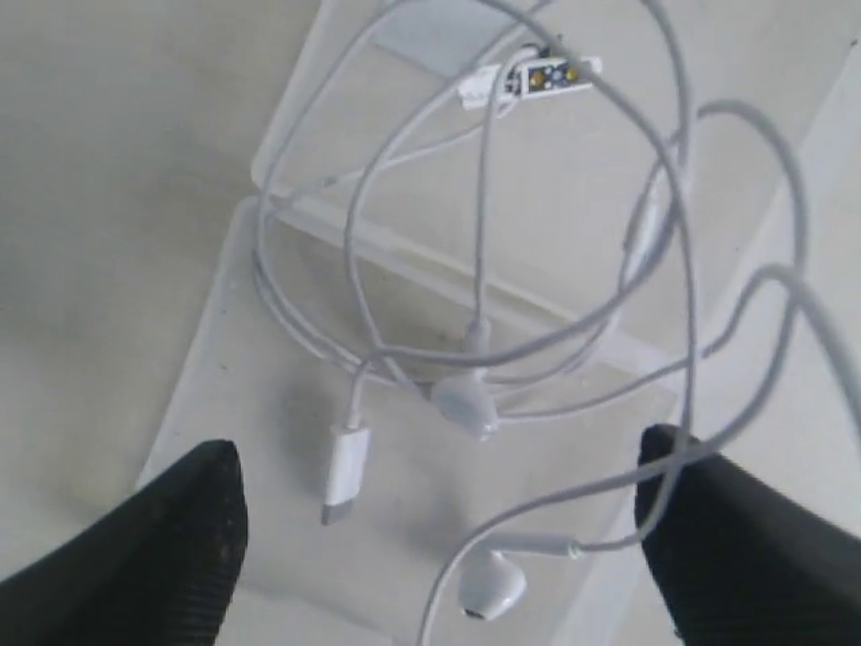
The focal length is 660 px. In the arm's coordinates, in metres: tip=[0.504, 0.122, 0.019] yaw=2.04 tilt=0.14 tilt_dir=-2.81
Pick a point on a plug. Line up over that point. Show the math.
Plug: pixel (343, 474)
Spot straight below the gripper: (429, 406)
Error right in the picture ~ -0.020 m
Error up in the picture ~ -0.018 m
Picture right, in the arm's axes = (cos(yaw), sin(yaw)) = (cos(2.04), sin(2.04)) = (-0.452, 0.892)
Picture up, in the arm's axes = (-sin(yaw), cos(yaw)) = (-0.892, -0.452)
Move = error right * picture right + error up * picture up = -0.020 * (-0.452, 0.892) + (-0.018) * (-0.892, -0.452) = (0.025, -0.010) m
Target = tip + move = (0.504, 0.122) + (0.025, -0.010) = (0.529, 0.112) m
Length of the move = sqrt(0.025**2 + (-0.010)**2) = 0.027 m
Lined up before moving (within 0.02 m)? 0.027 >= 0.02, so no
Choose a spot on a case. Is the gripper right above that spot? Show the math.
Case: pixel (217, 404)
Spot straight below the gripper: (429, 406)
Error right in the picture ~ -0.050 m
Error up in the picture ~ -0.001 m
Picture right, in the arm's axes = (cos(yaw), sin(yaw)) = (cos(2.04), sin(2.04)) = (-0.452, 0.892)
Picture up, in the arm's axes = (-sin(yaw), cos(yaw)) = (-0.892, -0.452)
Move = error right * picture right + error up * picture up = -0.050 * (-0.452, 0.892) + (-0.001) * (-0.892, -0.452) = (0.023, -0.044) m
Target = tip + move = (0.504, 0.122) + (0.023, -0.044) = (0.527, 0.078) m
Length of the move = sqrt(0.023**2 + (-0.044)**2) = 0.050 m
Lined up (within 0.02 m)? 0.050 >= 0.02, so no
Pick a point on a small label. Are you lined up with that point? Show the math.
Small label: pixel (538, 80)
Spot straight below the gripper: (429, 406)
Error right in the picture ~ 0.022 m
Error up in the picture ~ 0.074 m
Picture right, in the arm's axes = (cos(yaw), sin(yaw)) = (cos(2.04), sin(2.04)) = (-0.452, 0.892)
Picture up, in the arm's axes = (-sin(yaw), cos(yaw)) = (-0.892, -0.452)
Move = error right * picture right + error up * picture up = 0.022 * (-0.452, 0.892) + 0.074 * (-0.892, -0.452) = (-0.076, -0.014) m
Target = tip + move = (0.504, 0.122) + (-0.076, -0.014) = (0.428, 0.108) m
Length of the move = sqrt((-0.076)**2 + (-0.014)**2) = 0.077 m
Lined up (within 0.02 m)? 0.077 >= 0.02, so no
